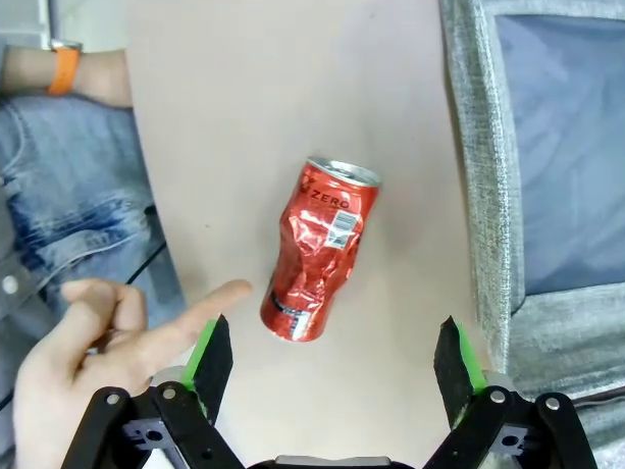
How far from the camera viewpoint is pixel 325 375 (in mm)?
318

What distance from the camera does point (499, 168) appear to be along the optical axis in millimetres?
159

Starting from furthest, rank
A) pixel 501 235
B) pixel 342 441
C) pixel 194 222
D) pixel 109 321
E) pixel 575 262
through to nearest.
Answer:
pixel 342 441 → pixel 194 222 → pixel 575 262 → pixel 109 321 → pixel 501 235

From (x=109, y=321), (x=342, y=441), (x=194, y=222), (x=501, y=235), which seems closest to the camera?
(x=501, y=235)

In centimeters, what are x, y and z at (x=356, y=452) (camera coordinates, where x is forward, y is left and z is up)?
(34.3, -4.6, -23.0)

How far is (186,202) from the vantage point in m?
0.30

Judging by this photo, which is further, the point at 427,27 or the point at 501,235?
the point at 427,27

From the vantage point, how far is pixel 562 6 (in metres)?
0.18

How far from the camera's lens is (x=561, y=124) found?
8.11 inches

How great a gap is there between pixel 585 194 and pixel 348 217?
17.6 cm

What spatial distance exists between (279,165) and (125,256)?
0.19 metres

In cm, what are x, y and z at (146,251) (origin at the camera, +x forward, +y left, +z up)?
(35.6, 17.1, -1.7)

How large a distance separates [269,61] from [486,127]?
160mm

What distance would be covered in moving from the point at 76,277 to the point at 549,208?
381 mm

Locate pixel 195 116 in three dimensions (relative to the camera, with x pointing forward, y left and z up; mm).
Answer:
(273, 93, 93)

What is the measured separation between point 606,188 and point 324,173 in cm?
20.7

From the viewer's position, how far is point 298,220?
224 mm

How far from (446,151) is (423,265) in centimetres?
8.5

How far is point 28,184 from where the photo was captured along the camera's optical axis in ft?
0.81

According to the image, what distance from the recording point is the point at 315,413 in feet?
1.10

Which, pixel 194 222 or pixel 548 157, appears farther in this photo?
pixel 194 222

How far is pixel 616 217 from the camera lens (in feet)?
0.69

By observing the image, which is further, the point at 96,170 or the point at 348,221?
the point at 96,170
